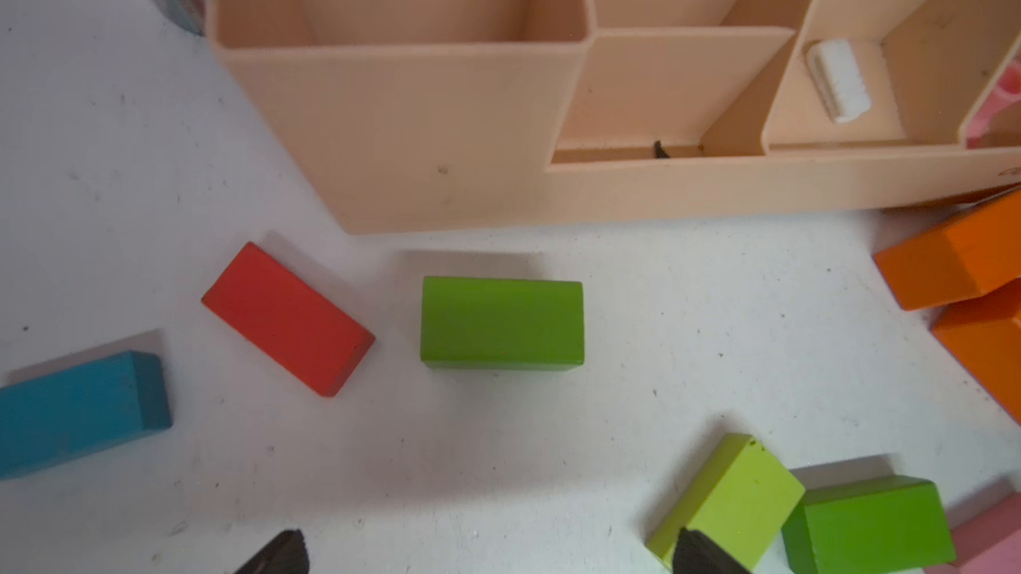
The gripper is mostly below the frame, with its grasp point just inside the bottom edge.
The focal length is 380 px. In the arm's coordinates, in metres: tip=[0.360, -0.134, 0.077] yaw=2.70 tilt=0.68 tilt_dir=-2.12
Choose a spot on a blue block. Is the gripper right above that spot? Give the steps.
Blue block: pixel (60, 414)
Going straight down, the gripper lands at: (473, 503)
Gap right in the image ≈ -0.151 m
Gap up in the image ≈ 0.034 m
Image right, in the arm's axes = (cos(yaw), sin(yaw)) = (cos(2.70), sin(2.70)) = (-0.904, 0.427)
Image up, in the arm's axes = (-sin(yaw), cos(yaw)) = (-0.427, -0.904)
Move = gap right × image right + gap up × image up = -0.151 × (-0.904, 0.427) + 0.034 × (-0.427, -0.904) = (0.122, -0.095) m
Target = tip + move = (0.360, -0.134) + (0.122, -0.095) = (0.482, -0.229) m
Length of the move = √(0.122² + (-0.095)²) = 0.155 m
Lined up (within 0.02 m)? 0.155 ≥ 0.02, so no
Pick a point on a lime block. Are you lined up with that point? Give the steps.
Lime block: pixel (731, 499)
Going straight down, the gripper lands at: (473, 503)
Gap right in the image ≈ 0.099 m
Gap up in the image ≈ 0.003 m
Image right, in the arm's axes = (cos(yaw), sin(yaw)) = (cos(2.70), sin(2.70)) = (-0.904, 0.427)
Image up, in the arm's axes = (-sin(yaw), cos(yaw)) = (-0.427, -0.904)
Move = gap right × image right + gap up × image up = 0.099 × (-0.904, 0.427) + 0.003 × (-0.427, -0.904) = (-0.091, 0.040) m
Target = tip + move = (0.360, -0.134) + (-0.091, 0.040) = (0.269, -0.094) m
Length of the move = √((-0.091)² + 0.040²) = 0.099 m
Lined up (within 0.02 m)? 0.099 ≥ 0.02, so no
